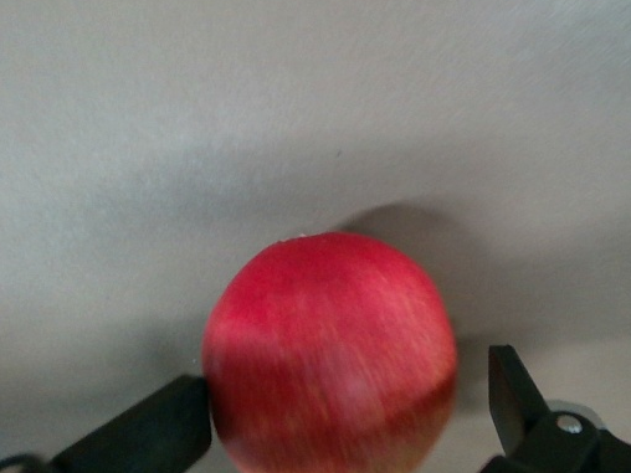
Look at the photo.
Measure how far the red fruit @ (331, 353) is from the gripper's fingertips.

1.6 in

